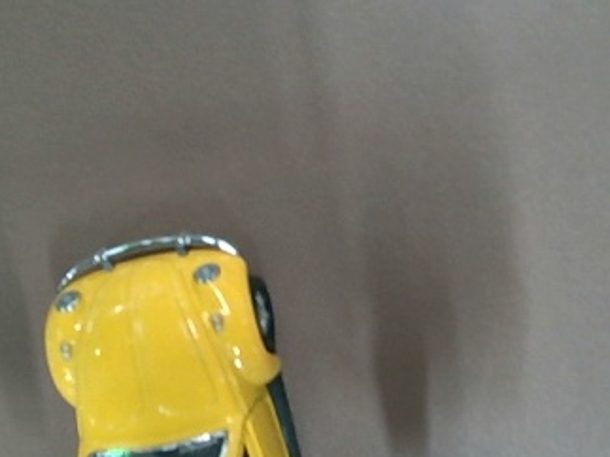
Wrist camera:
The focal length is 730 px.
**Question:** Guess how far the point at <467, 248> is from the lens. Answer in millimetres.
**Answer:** It's about 155 mm away.

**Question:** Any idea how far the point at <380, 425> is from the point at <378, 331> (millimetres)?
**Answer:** Roughly 22 mm.

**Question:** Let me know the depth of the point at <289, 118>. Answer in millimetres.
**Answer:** Its depth is about 154 mm.

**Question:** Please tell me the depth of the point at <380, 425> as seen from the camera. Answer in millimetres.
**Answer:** Roughly 163 mm.

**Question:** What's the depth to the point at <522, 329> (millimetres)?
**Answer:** Approximately 156 mm.

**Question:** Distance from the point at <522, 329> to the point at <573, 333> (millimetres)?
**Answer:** Looks like 11 mm.

